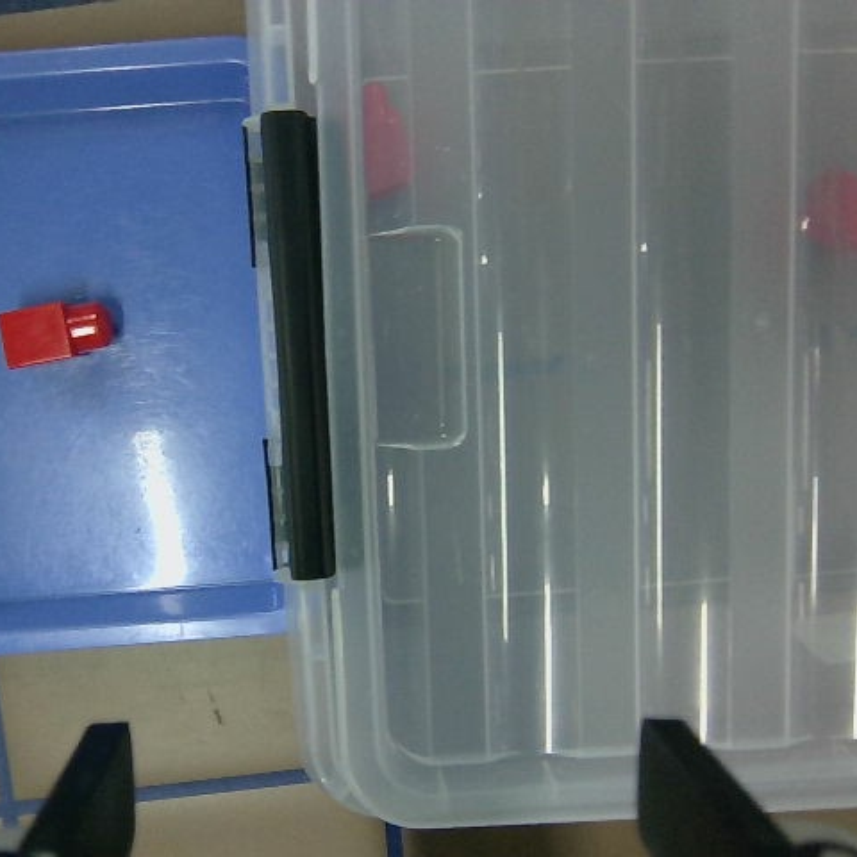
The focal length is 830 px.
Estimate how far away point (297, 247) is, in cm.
31.1
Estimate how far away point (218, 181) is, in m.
0.473
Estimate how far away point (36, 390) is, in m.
0.486
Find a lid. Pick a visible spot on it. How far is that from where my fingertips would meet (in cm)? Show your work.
Where the fingertips would meet: at (389, 728), depth ≈ 16.0 cm
Lid: at (65, 504), depth ≈ 49.3 cm
Forward = object depth − fingertip depth = 49.3 − 16.0 = 33.3 cm
Right of the fingertips ≈ -16.9 cm
Down from the fingertips ≈ -1.3 cm
Straight-line distance = √(forward² + right² + down²) = √(33.3² + (-16.9)² + (-1.3)²) = 37.4 cm
